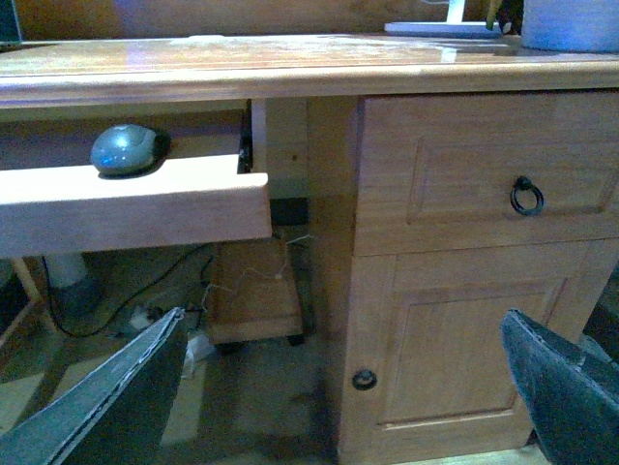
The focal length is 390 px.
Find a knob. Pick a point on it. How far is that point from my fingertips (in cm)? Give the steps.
Where the fingertips would meet: pixel (340, 323), depth ~ 10.0 cm
Knob: pixel (365, 379), depth ~ 62.3 cm
Ahead = object depth - fingertip depth = 62.3 - 10.0 = 52.3 cm
Right of the fingertips ~ 8.1 cm
Down from the fingertips ~ 20.8 cm
Straight-line distance = sqrt(ahead**2 + right**2 + down**2) = sqrt(52.3**2 + 8.1**2 + 20.8**2) = 56.9 cm
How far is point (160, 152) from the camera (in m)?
0.363
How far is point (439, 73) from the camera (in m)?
0.371
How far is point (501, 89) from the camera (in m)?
0.387
